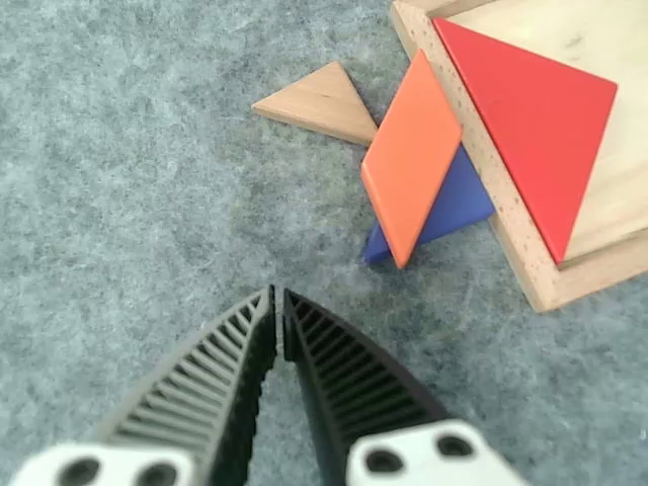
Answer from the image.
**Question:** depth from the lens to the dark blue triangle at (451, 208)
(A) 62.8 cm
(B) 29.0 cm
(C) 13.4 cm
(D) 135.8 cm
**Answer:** (C) 13.4 cm

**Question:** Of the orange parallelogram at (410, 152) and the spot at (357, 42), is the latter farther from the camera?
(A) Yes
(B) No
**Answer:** (A) Yes

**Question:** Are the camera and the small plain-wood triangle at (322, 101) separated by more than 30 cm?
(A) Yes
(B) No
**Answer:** (B) No

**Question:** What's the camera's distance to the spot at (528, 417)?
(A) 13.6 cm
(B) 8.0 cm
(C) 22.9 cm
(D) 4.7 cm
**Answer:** (A) 13.6 cm

